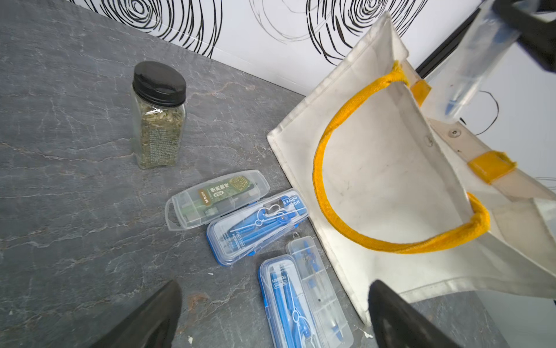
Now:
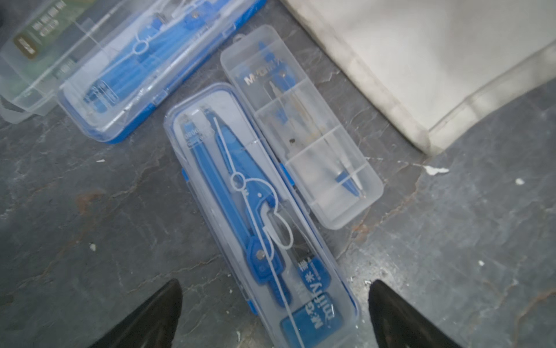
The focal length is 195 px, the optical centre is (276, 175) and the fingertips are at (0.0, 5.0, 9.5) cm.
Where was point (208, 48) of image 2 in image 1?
[283, 234]
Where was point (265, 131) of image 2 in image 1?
[305, 290]
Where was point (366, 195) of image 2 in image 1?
[344, 342]
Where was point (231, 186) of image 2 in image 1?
[292, 318]
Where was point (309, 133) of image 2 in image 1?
[322, 298]
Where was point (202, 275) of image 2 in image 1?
out of view
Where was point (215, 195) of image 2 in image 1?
[282, 320]
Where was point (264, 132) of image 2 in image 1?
[305, 290]
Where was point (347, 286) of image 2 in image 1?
out of view
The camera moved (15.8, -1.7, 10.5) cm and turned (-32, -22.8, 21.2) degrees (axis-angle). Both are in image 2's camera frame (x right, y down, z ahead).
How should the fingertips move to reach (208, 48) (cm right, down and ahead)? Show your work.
In image 1: (283, 234)
Lens distortion: small
Corrected for the turn = (283, 234) rotated by (32, 22.8, -21.2) degrees = (369, 100)
Shift in x = 369 - 208 = 161 px
Pixels from centre = 369 - 276 = 93 px
Depth = (focal length × move right - pixels from centre × move ahead) / shift = (195 × 15.8 - 93 × 10.5) / 161 = (3081 - 976.5) / 161 = 2104.5 / 161 = 13.1 cm
Right of the camera ≈ -4.5 cm
Down from the camera ≈ -8.1 cm
From the fingertips = (right, down, depth) - fingertips = (-4.5, -8.1, 13.1) - (0.0, 5.0, 9.5) = (-4.5, -13.1, 3.6) cm
Is that point where the fingertips would close? no
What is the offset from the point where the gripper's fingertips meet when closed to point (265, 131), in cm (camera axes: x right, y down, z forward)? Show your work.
In image 1: (305, 290)
Lens distortion: small
Corrected for the turn = (305, 290) rotated by (32, 22.8, -21.2) degrees = (407, 146)
Shift in x = 407 - 265 = 142 px
Pixels from centre = 407 - 276 = 131 px
Depth = (focal length × move right - pixels from centre × move ahead) / shift = (195 × 15.8 - 131 × 10.5) / 142 = (3081 - 1375.5) / 142 = 1705.5 / 142 = 12.0 cm
Right of the camera = (x - centre x) × depth / focal length = (265 - 276) × 12.0 / 195 = -0.7 cm
Down from the camera = (y - centre y) × depth / focal length = (131 - 175) × 12.0 / 195 = -2.7 cm
From the fingertips = (right, down, depth) - fingertips = (-0.7, -2.7, 12.0) - (0.0, 5.0, 9.5) = (-0.7, -7.7, 2.5) cm
Is that point where the fingertips would close? no
